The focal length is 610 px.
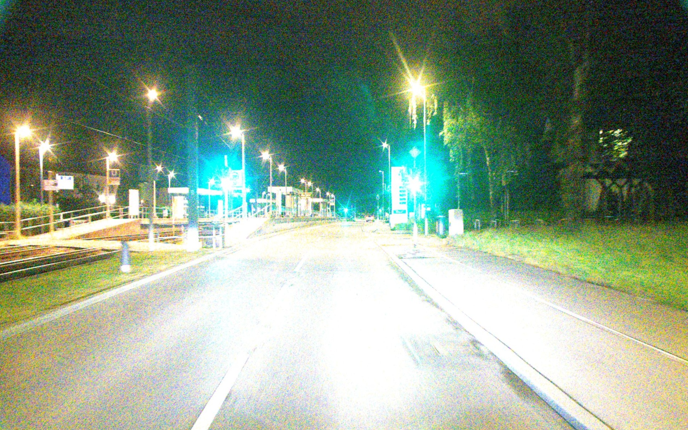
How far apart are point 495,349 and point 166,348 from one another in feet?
11.6

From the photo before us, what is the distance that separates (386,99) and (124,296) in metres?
41.8

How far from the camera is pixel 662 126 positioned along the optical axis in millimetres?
20416

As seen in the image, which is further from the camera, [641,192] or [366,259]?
[641,192]

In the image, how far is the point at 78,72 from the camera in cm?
1963

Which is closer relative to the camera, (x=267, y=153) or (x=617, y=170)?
(x=617, y=170)

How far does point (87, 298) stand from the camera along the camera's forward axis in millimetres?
9305

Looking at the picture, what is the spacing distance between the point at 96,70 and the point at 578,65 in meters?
14.7

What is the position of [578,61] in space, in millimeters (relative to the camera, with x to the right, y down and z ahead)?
(6450, -4011, 16626)

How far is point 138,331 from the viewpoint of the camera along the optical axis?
7.35 m

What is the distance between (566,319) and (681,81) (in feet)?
39.5

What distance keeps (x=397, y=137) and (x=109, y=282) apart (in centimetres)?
4009

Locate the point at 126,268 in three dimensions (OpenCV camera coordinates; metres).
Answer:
(-4.90, 1.15, 13.75)

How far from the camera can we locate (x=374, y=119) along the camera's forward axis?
4951 centimetres

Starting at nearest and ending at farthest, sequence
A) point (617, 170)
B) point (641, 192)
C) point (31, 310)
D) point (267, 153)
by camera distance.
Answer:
point (31, 310)
point (617, 170)
point (641, 192)
point (267, 153)

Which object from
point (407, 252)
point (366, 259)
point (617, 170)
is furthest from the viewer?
point (617, 170)

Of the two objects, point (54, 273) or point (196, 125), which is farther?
point (196, 125)

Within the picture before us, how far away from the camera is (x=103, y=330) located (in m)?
7.37

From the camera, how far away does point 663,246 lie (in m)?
11.6

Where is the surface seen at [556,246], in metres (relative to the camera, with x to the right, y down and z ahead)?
(5.07, 0.72, 14.48)

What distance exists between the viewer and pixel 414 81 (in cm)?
3561

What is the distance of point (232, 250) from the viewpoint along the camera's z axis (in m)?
21.9

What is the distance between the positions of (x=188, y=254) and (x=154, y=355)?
1160cm
